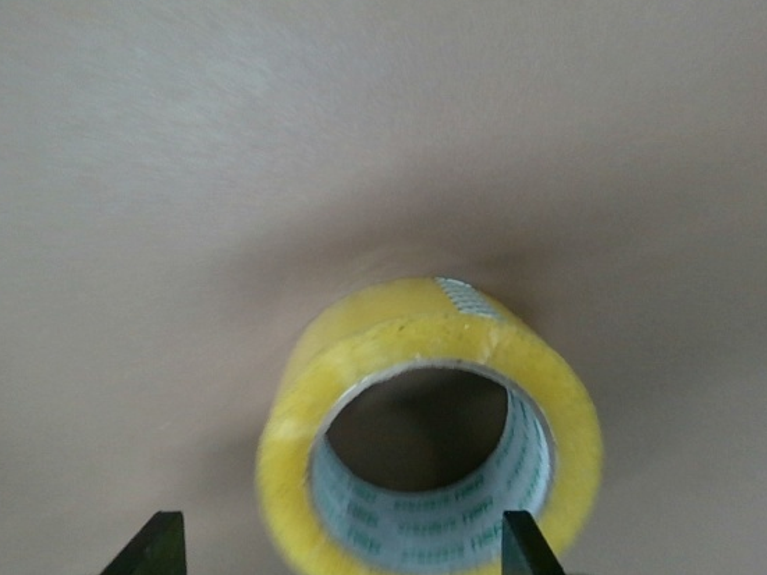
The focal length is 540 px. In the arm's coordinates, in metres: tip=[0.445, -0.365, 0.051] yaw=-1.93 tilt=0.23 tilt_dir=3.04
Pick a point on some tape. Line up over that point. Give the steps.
Tape: at (348, 357)
Going straight down, the gripper lands at: (344, 436)
Error right in the image ≈ 0.003 m
Error up in the image ≈ 0.054 m
Image right, in the arm's axes = (cos(yaw), sin(yaw)) = (cos(-1.93), sin(-1.93)) = (-0.352, -0.936)
Image up, in the arm's axes = (-sin(yaw), cos(yaw)) = (0.936, -0.352)
Move = error right × image right + error up × image up = 0.003 × (-0.352, -0.936) + 0.054 × (0.936, -0.352) = (0.049, -0.022) m
Goal = tip + move = (0.445, -0.365) + (0.049, -0.022) = (0.494, -0.387) m
Length of the move = √(0.049² + (-0.022)²) = 0.054 m
Lined up to begin with (within 0.02 m)? 0.054 ≥ 0.02, so no
